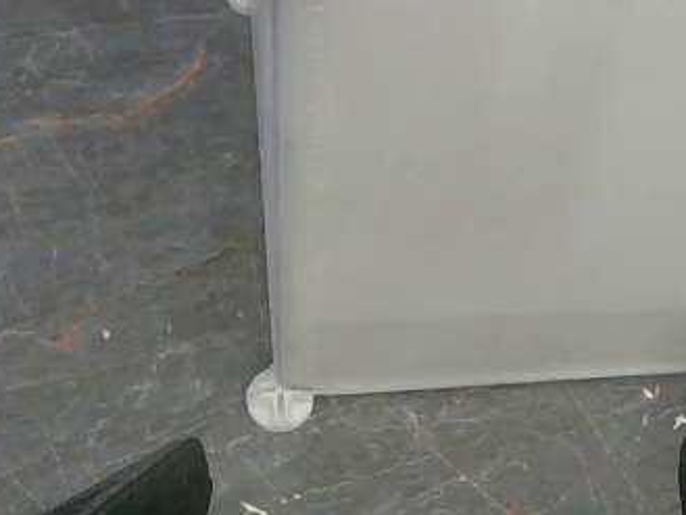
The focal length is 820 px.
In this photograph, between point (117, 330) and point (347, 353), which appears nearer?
point (347, 353)

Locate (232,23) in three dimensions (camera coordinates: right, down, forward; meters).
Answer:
(-0.073, -0.157, 0.588)

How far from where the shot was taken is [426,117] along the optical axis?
0.824 ft

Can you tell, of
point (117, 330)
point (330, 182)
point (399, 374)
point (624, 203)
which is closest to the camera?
point (330, 182)

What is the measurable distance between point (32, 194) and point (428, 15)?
0.352 meters

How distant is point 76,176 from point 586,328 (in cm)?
31.2

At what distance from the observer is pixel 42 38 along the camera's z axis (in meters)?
0.568

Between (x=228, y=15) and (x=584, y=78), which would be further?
(x=228, y=15)

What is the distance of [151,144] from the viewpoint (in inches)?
20.84

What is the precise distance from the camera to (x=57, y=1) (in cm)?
58.6

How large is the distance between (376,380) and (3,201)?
243 mm

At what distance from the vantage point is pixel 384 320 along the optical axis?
1.208 feet

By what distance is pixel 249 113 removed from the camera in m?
0.548

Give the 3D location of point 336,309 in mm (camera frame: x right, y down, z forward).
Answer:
(-2, 23, 353)

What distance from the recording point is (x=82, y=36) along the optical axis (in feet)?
1.874

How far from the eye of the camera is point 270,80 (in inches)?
9.43

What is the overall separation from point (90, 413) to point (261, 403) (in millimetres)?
88

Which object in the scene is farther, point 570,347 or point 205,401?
point 205,401

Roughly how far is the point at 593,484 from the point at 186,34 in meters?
0.393

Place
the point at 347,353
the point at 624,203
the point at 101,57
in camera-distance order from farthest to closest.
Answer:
the point at 101,57 → the point at 347,353 → the point at 624,203

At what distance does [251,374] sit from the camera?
0.454 meters

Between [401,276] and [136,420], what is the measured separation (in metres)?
0.184

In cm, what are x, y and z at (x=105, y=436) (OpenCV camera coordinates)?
(-12.2, 9.3, 43.1)
